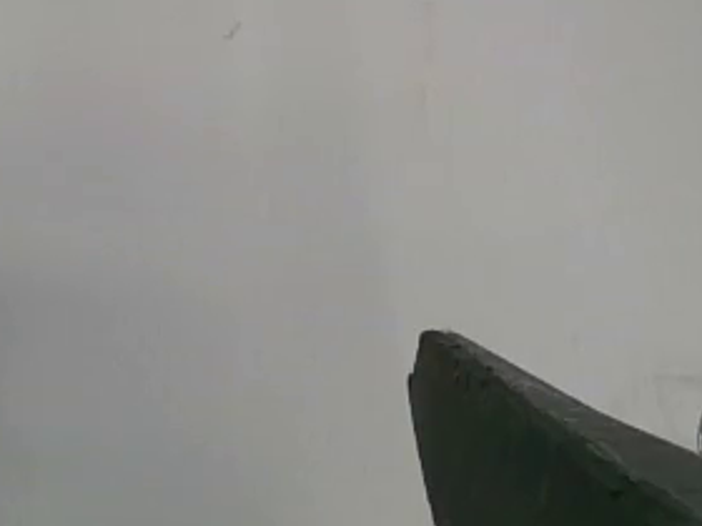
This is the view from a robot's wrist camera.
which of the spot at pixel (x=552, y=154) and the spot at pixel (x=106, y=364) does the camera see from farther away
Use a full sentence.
Between the spot at pixel (x=552, y=154) and the spot at pixel (x=106, y=364), the more distant from the lens is the spot at pixel (x=552, y=154).
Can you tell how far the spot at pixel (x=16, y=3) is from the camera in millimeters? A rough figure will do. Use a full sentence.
The estimated depth of the spot at pixel (x=16, y=3) from the camera is 334 millimetres.
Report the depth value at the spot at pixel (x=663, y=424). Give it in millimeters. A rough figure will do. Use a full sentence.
The depth at the spot at pixel (x=663, y=424) is 282 millimetres.
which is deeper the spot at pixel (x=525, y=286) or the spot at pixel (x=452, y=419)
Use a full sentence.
Of the spot at pixel (x=525, y=286) and the spot at pixel (x=452, y=419), the more distant from the viewpoint is the spot at pixel (x=525, y=286).
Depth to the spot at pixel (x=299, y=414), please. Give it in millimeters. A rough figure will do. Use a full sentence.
The spot at pixel (x=299, y=414) is at a depth of 266 millimetres.
